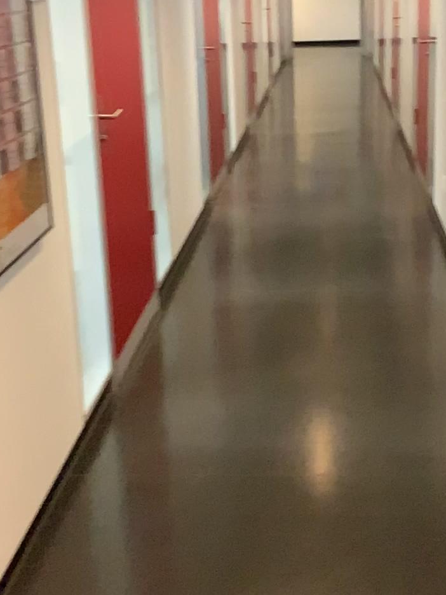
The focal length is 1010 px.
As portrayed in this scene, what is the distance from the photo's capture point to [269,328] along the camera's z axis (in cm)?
464

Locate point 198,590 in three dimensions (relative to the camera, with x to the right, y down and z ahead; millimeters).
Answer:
(-64, 770, 2727)

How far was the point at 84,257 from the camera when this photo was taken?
11.3 ft

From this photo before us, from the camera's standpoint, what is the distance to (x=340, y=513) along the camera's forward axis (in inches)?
120

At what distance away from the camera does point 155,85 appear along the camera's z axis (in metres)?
4.79

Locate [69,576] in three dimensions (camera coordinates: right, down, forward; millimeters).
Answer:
(-413, 751, 2811)

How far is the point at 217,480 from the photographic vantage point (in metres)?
3.30

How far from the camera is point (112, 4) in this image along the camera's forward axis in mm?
4090

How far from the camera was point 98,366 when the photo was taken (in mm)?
3793

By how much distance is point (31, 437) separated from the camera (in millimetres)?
2920

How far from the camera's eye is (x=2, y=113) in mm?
2555

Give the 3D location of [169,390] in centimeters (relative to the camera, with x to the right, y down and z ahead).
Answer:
(-21, 36, 402)
